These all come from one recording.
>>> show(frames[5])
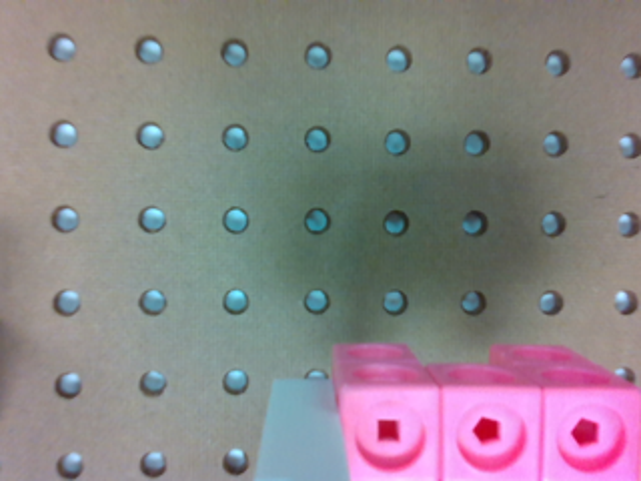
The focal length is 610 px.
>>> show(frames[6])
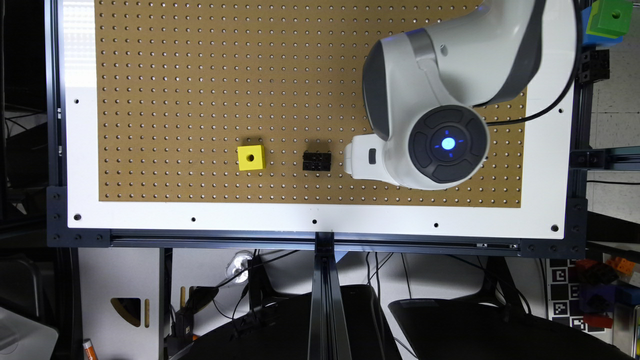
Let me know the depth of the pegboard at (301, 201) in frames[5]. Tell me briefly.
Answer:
Roughly 0.19m.
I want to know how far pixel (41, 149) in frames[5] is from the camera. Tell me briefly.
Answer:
Pixel (41, 149) in frames[5] sits about 0.18m away.
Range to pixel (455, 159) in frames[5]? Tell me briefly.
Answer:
It's 0.19m away.
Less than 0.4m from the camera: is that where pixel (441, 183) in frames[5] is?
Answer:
yes
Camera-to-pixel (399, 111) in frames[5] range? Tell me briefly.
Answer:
Estimated at 0.19m.
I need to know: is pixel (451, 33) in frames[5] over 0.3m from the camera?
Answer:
no
